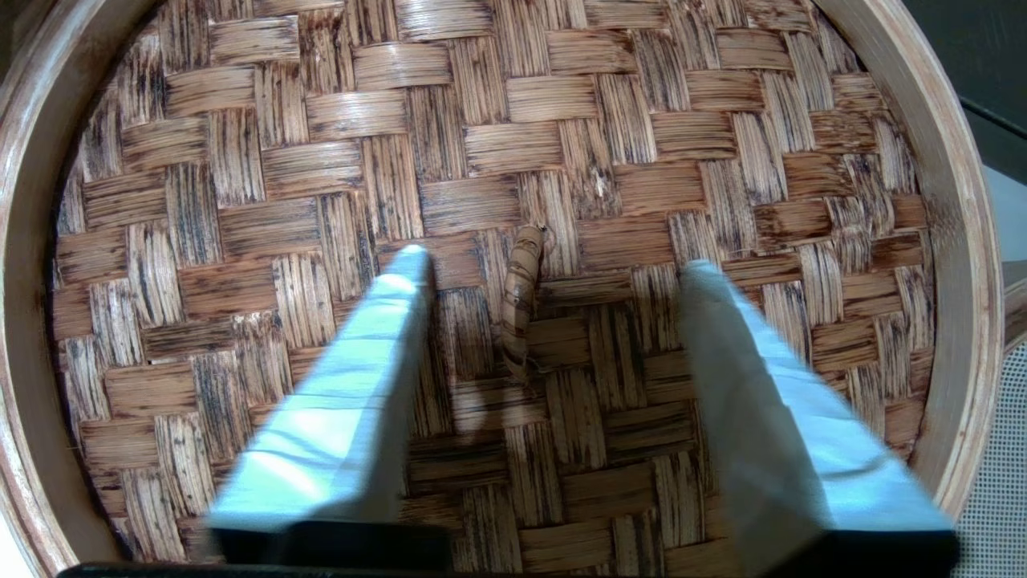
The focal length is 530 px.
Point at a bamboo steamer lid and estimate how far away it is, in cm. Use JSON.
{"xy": [315, 131], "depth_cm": 13.2}
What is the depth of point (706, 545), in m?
0.140
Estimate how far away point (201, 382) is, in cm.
13.1
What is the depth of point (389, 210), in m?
0.132
